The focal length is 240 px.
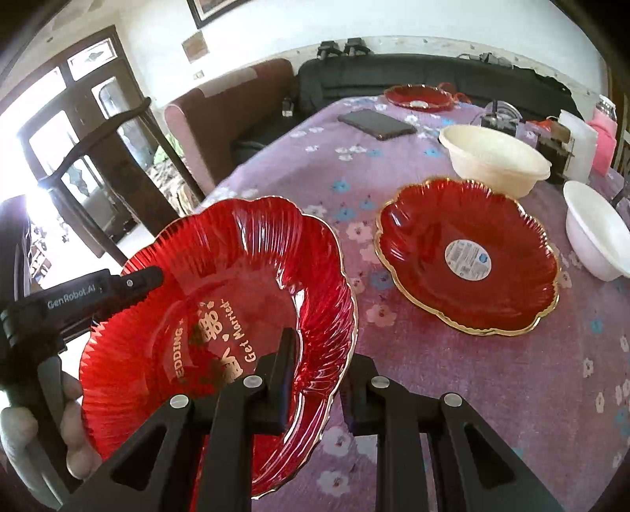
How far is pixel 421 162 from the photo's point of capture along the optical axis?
26.7cm

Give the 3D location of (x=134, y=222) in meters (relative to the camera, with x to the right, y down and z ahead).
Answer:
(-1.955, -0.547, 2.114)

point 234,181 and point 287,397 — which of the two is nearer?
point 287,397

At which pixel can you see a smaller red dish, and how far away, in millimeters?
[419, 95], 426 millimeters

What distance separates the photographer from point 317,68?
1.096 meters

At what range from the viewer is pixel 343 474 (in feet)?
0.333

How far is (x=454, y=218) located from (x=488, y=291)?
7.7 cm

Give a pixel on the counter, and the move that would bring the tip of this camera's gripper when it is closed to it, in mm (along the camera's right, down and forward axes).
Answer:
(492, 378), offset (116, 33, -17)

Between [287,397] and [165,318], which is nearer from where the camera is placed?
[287,397]

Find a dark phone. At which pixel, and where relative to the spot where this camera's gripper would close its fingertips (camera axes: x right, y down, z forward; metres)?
[376, 124], offset (0.114, -0.294, 0.227)

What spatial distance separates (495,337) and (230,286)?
0.200 m

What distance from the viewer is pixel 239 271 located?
0.183 metres

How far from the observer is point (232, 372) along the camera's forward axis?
14.6 cm

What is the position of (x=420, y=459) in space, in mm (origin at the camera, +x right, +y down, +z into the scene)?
(27, 46, 42)

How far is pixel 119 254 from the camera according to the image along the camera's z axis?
1.636ft

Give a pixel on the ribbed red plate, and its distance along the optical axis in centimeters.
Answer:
[221, 292], 18.1 centimeters

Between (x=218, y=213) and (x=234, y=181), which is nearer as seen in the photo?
(x=218, y=213)

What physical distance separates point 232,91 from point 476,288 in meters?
1.432

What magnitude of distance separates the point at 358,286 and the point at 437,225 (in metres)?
0.095

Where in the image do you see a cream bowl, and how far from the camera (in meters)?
(494, 160), 0.227 meters

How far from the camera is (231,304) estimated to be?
6.86 inches

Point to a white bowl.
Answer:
[597, 232]

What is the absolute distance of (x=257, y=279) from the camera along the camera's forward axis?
17.7 cm
